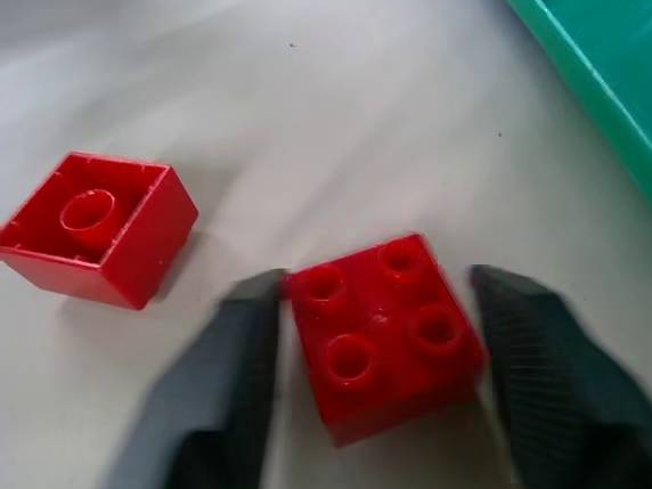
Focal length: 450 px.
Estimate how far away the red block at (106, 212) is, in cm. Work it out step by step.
Physical size ≈ 3.6 cm
Opposite edges: (61, 292), (136, 162)
Apparent size = sqrt((136 - 61)^2 + (292 - 162)^2) = 150 px
Distance = focal length * physical size / apparent size = 450 * 3.6 / 150 = 10.8 cm
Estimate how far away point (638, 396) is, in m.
0.07
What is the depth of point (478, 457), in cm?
8.7
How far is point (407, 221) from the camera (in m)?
0.12
